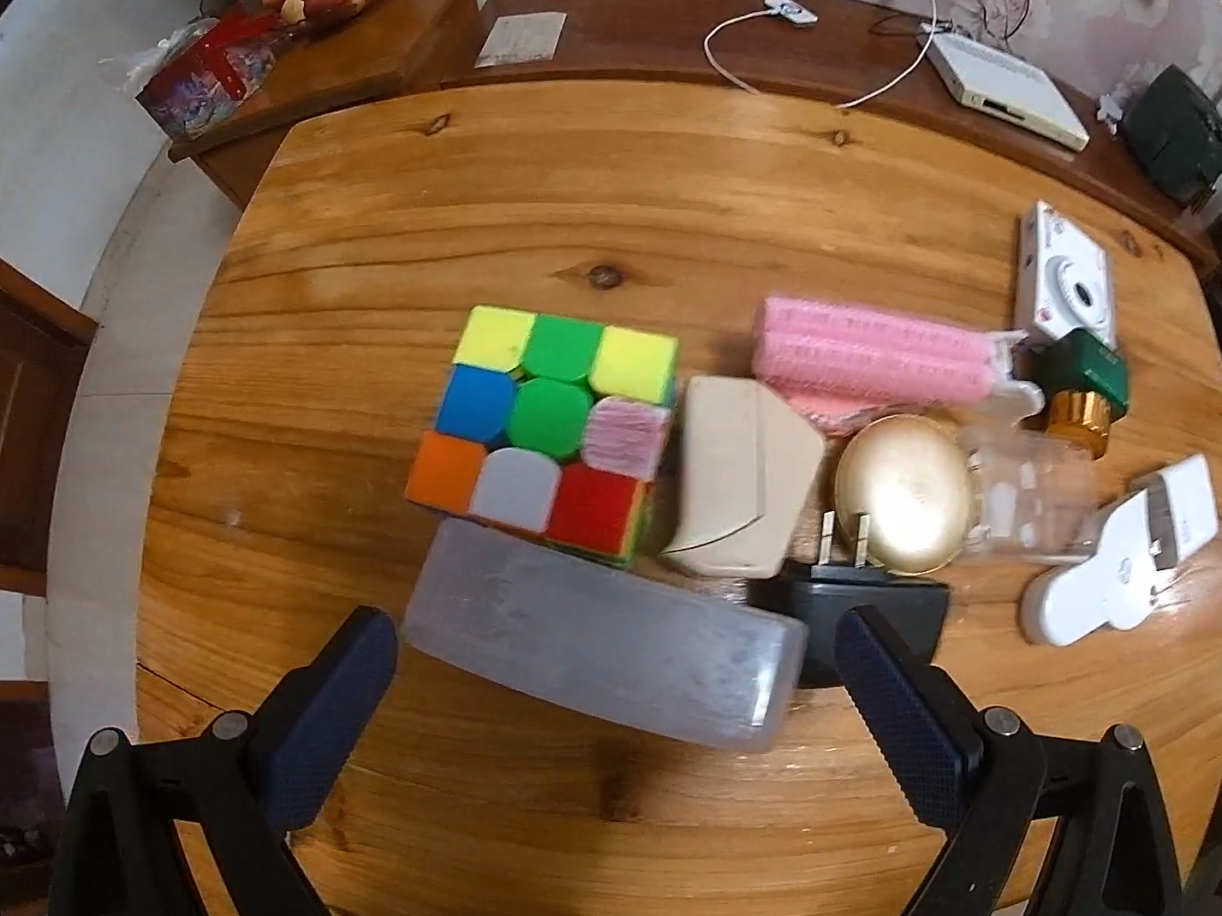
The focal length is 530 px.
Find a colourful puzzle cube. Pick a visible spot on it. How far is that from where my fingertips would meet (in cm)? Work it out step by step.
Where the fingertips would meet: at (611, 597), depth ≈ 13.1 cm
Colourful puzzle cube: at (547, 432), depth ≈ 11.9 cm
Ahead = object depth − fingertip depth = 11.9 − 13.1 = -1.2 cm
Right of the fingertips ≈ -1.4 cm
Down from the fingertips ≈ -4.1 cm
Straight-line distance = √(ahead² + right² + down²) = √((-1.2)² + (-1.4)² + (-4.1)²) = 4.5 cm
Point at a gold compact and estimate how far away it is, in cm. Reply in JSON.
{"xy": [903, 492], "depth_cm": 14.7}
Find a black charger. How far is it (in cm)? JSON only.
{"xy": [905, 604], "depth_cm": 13.2}
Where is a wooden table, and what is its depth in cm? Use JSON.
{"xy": [457, 214], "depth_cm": 20.2}
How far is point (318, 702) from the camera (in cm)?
7.2
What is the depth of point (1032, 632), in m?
0.143
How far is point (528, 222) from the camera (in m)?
0.199
